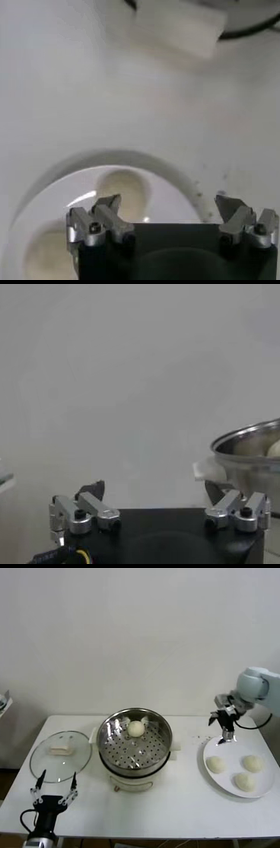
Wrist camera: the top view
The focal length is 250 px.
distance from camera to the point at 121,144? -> 39.9 centimetres
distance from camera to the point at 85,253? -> 13.7 centimetres
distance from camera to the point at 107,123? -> 39.8 centimetres
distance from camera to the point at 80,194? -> 38.6 centimetres
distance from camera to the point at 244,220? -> 16.0 centimetres
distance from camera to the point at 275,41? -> 42.8 centimetres
